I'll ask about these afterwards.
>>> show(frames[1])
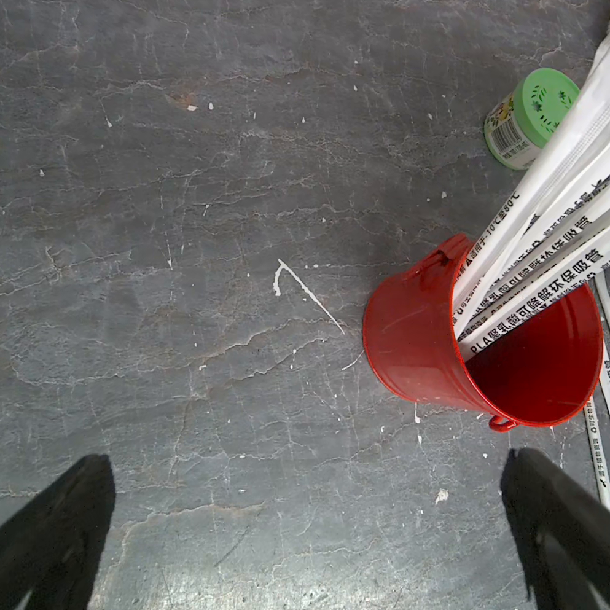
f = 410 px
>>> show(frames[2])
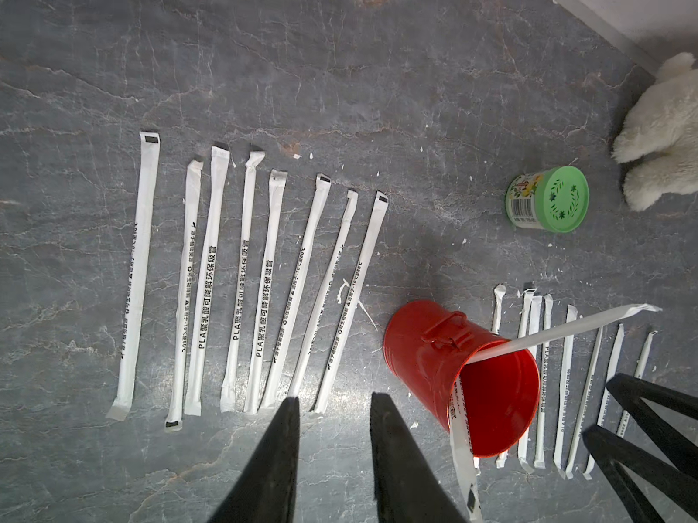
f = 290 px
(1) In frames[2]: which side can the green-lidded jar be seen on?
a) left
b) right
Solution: b) right
